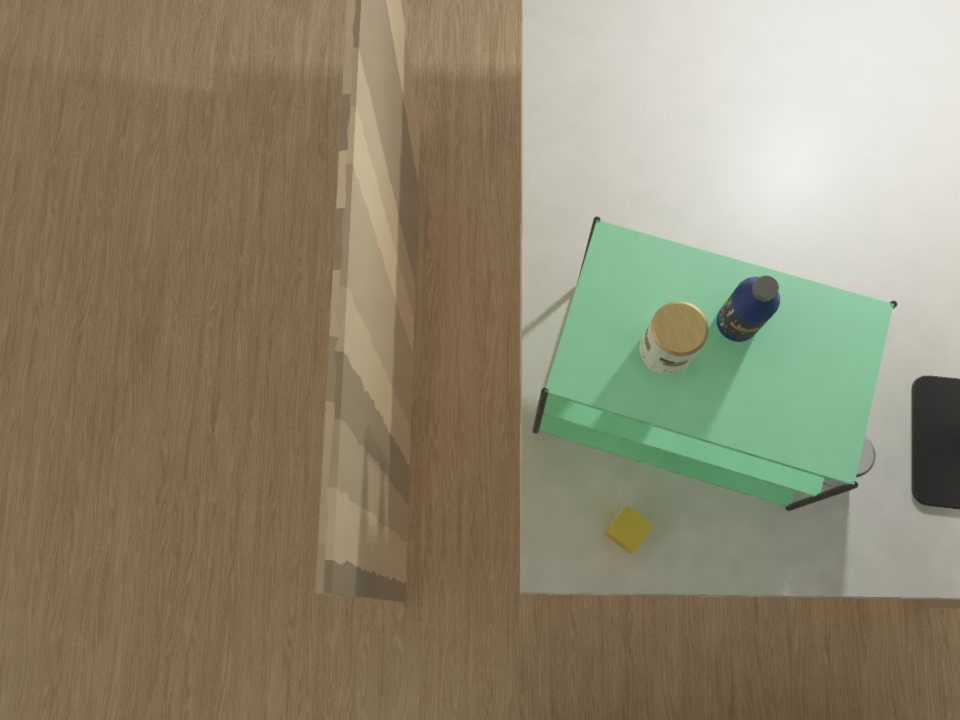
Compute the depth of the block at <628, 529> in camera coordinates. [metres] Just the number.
1.54
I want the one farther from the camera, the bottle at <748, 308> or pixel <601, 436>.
pixel <601, 436>
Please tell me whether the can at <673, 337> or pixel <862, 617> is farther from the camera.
pixel <862, 617>
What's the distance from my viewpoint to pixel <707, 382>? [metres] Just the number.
1.34
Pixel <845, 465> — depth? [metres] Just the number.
1.31
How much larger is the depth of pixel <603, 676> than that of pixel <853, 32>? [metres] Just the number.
0.33
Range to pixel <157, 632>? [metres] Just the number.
2.17
